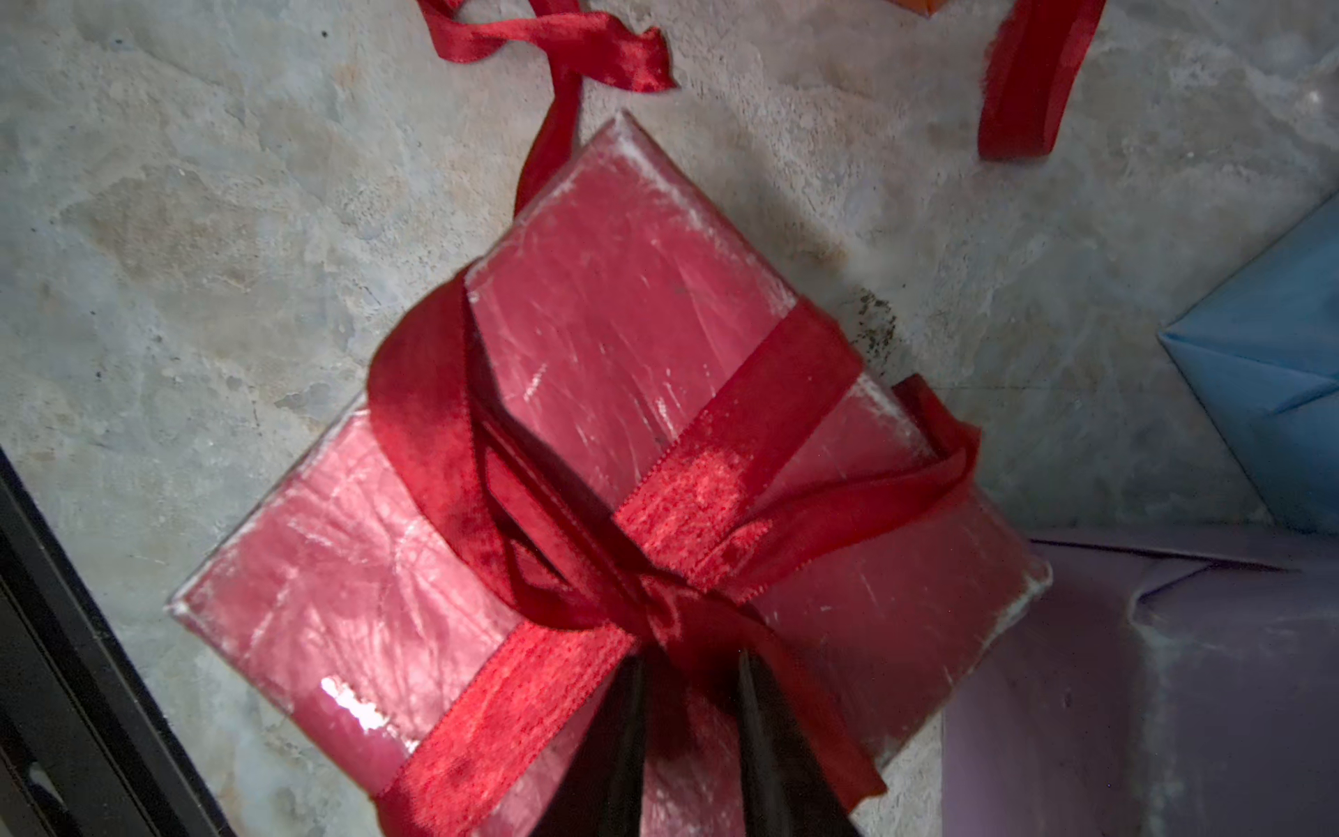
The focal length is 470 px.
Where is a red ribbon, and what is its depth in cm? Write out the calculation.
Location: (1043, 39)
Edges: (989, 59), (1070, 89)
Size in the image = √((1070 - 989)² + (89 - 59)²) = 86 px
Real size ≈ 3.0 cm
Distance = focal length × real size / size in the image = 470 × 3.0 / 86 = 16.4 cm
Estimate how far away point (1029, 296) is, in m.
0.180
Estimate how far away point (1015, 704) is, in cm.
13.2
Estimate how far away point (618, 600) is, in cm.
9.0
